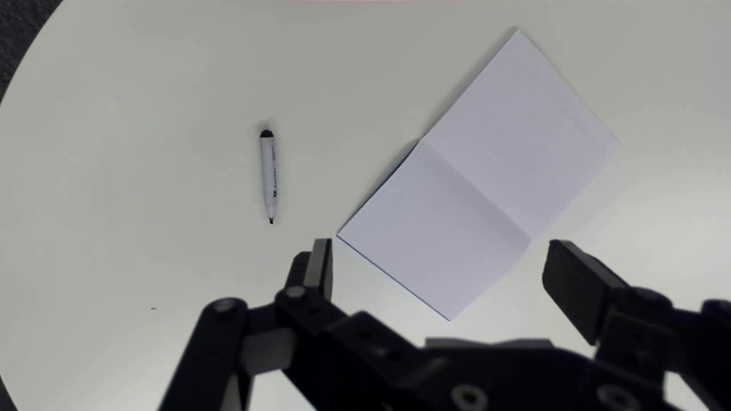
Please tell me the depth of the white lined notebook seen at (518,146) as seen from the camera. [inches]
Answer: around 20.6 in
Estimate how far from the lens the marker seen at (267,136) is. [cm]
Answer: around 47.2 cm
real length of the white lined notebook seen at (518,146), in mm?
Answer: around 346 mm
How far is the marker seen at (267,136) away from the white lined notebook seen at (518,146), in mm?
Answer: around 328 mm
